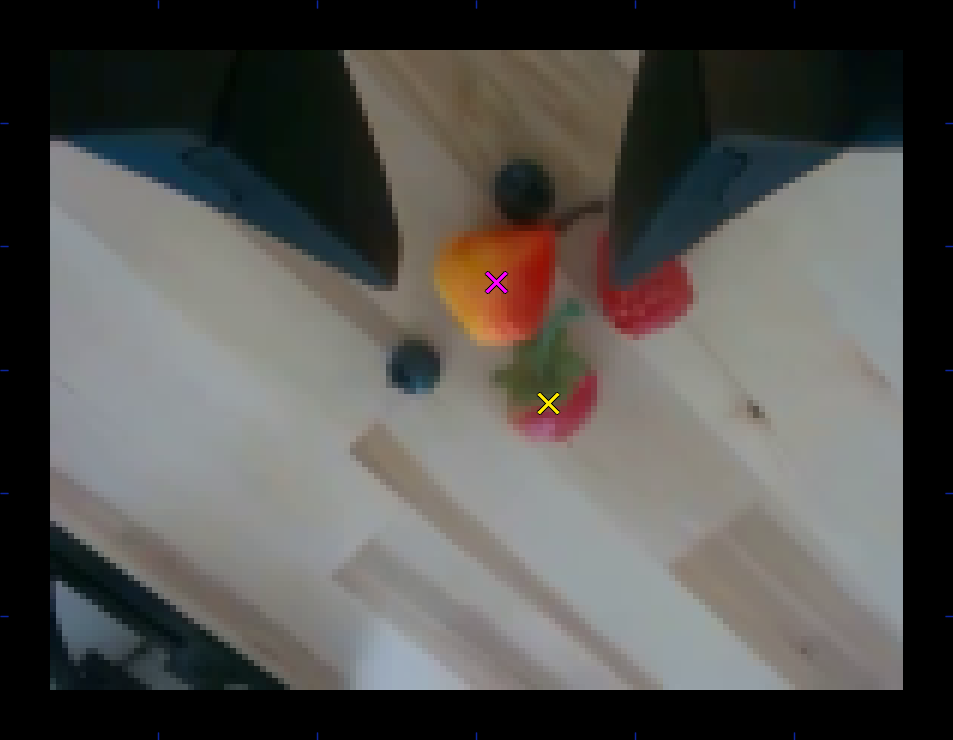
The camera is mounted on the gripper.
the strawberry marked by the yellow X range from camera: 14.7 centimeters.
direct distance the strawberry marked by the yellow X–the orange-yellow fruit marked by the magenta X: 3.5 centimeters.
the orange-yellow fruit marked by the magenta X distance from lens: 13.0 centimeters.
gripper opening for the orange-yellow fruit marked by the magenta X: 2.8 centimeters.
